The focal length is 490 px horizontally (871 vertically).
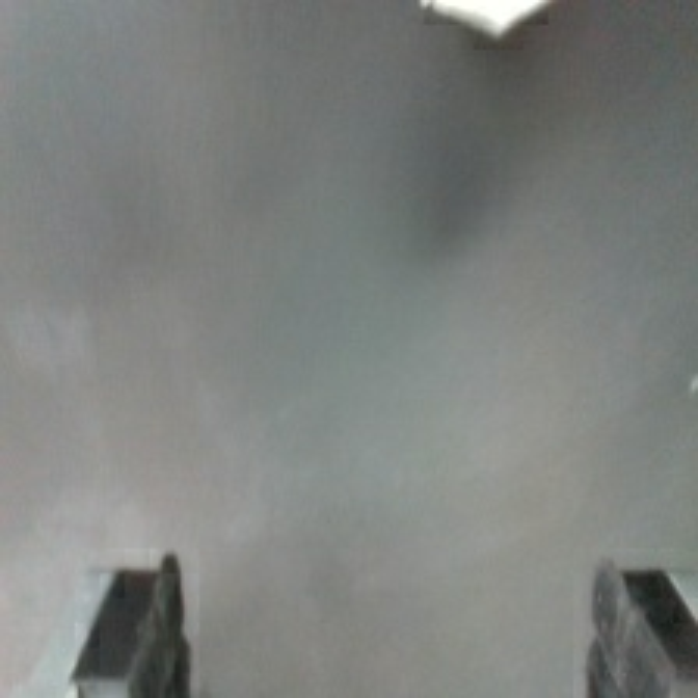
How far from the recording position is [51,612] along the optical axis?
0.128 metres

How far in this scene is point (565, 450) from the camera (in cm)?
13.1

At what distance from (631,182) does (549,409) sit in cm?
3.6

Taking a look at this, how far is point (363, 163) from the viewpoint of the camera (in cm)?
10.8

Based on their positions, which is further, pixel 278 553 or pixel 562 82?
pixel 278 553

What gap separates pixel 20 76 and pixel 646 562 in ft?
0.559

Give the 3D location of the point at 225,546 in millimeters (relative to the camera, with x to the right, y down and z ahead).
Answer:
(-33, 30, 128)

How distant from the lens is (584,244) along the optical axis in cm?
11.8

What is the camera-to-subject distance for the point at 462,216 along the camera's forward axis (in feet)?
0.372

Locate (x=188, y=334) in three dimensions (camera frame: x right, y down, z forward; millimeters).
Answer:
(-38, -1, 114)

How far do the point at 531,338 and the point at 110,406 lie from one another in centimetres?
10.2

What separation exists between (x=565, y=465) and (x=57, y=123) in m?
0.129

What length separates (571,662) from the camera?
149 mm

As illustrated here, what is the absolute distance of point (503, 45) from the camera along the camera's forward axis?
106mm

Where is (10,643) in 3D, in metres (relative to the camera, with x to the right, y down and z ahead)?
(-0.090, 0.044, 0.129)

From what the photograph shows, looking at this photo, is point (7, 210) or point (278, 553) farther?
point (278, 553)

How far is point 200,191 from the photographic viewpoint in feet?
0.349

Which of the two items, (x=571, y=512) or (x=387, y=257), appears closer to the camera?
(x=387, y=257)

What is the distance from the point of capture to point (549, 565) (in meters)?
0.139

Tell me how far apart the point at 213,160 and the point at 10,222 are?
4.3cm

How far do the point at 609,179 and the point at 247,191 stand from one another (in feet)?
0.272
